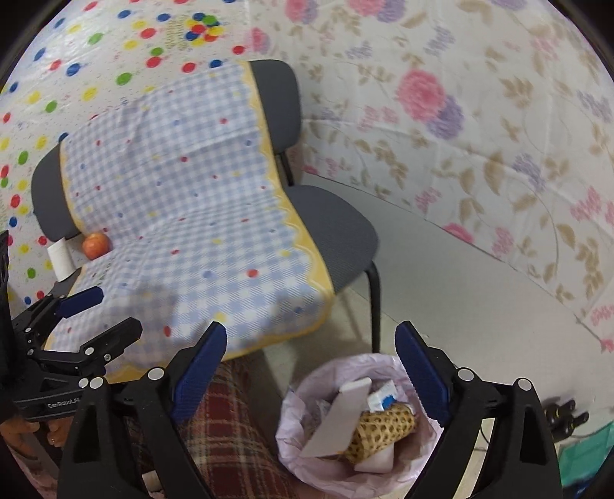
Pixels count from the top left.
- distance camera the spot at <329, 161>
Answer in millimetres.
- About 656 millimetres.
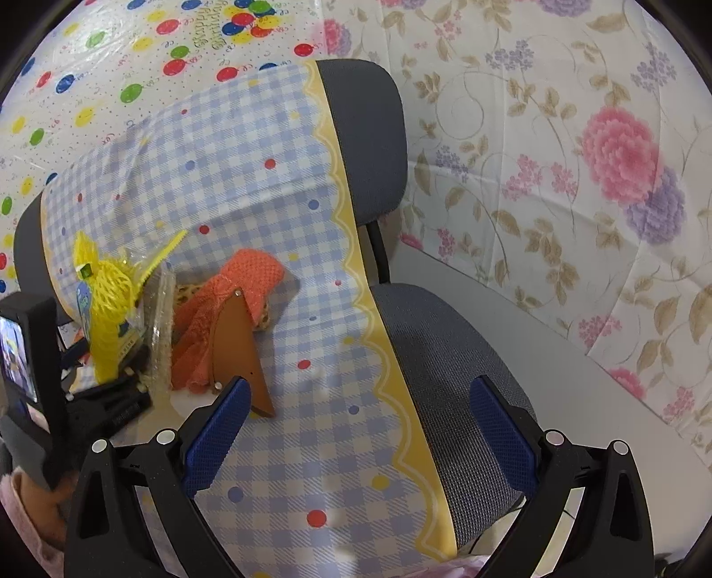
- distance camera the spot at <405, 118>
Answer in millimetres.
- About 417 millimetres.
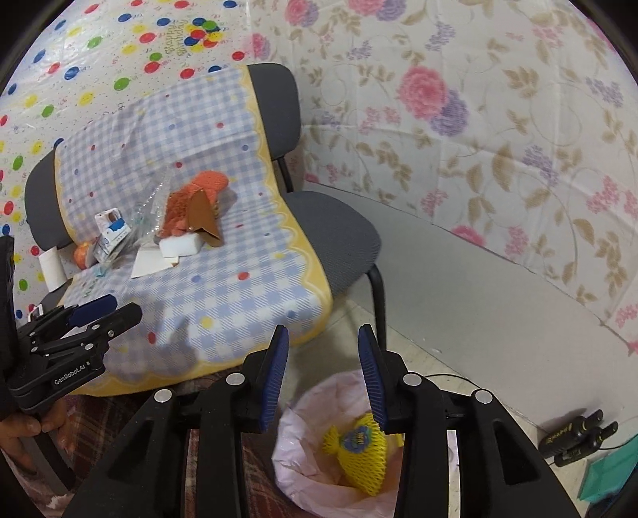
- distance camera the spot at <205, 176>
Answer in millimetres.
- About 439 millimetres.
